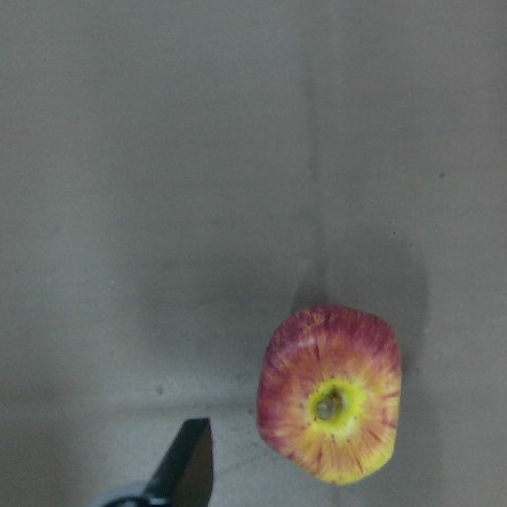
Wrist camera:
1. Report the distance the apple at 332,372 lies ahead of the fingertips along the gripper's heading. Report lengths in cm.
3.0 cm
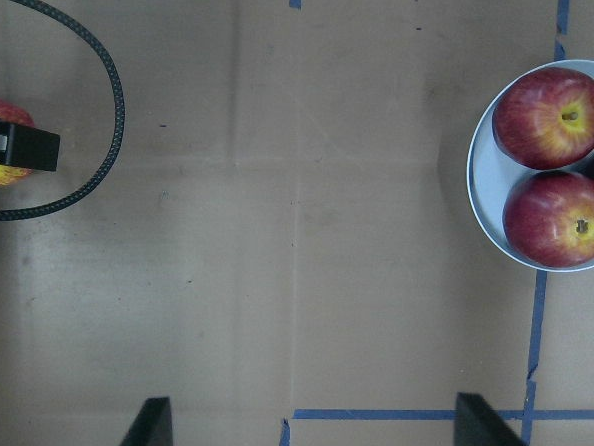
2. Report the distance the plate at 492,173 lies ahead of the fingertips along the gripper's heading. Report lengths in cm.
26.4 cm
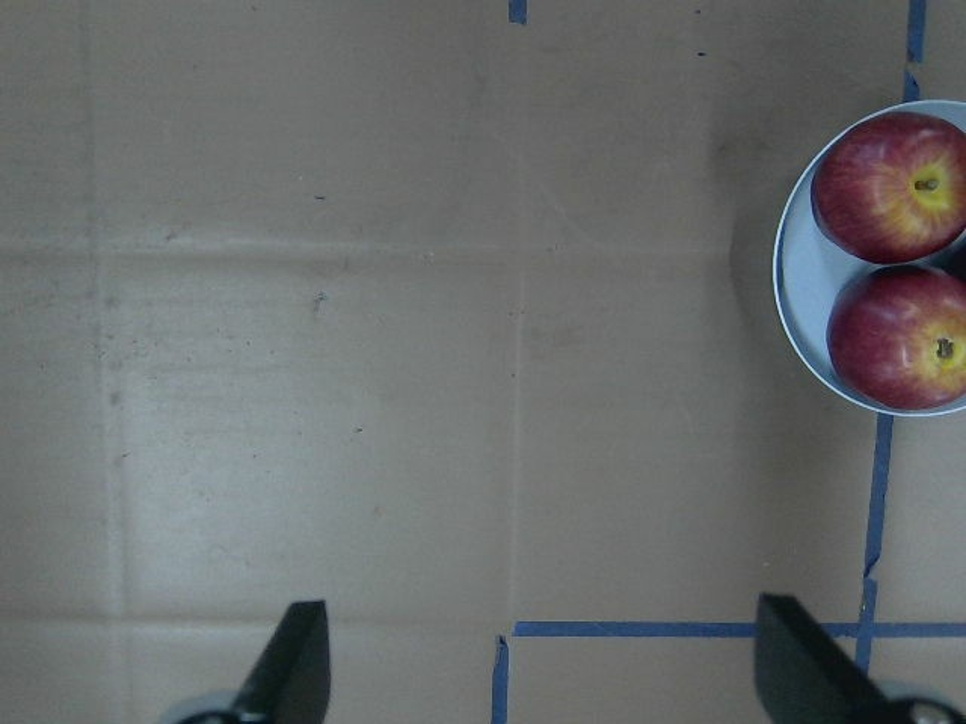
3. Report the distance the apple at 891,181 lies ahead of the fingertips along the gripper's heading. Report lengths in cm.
20.7 cm
